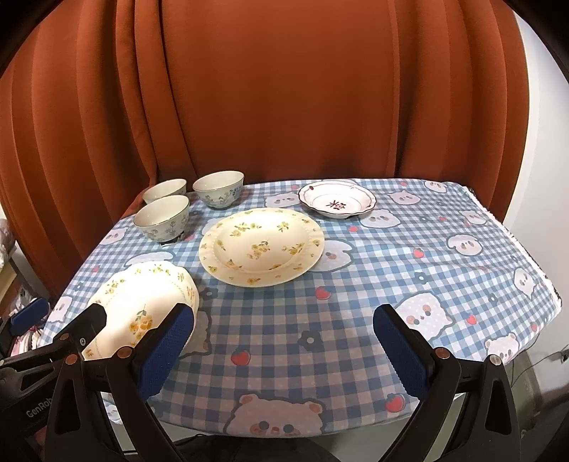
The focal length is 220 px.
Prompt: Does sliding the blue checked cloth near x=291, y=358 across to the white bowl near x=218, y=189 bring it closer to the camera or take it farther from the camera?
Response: farther

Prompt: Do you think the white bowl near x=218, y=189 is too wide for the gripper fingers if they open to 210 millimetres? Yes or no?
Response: no

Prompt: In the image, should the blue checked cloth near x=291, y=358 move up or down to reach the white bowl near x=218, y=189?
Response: up

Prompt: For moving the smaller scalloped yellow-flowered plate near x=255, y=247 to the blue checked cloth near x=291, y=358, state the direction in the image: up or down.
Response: down

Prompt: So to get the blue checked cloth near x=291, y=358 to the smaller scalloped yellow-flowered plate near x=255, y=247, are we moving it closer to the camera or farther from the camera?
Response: farther

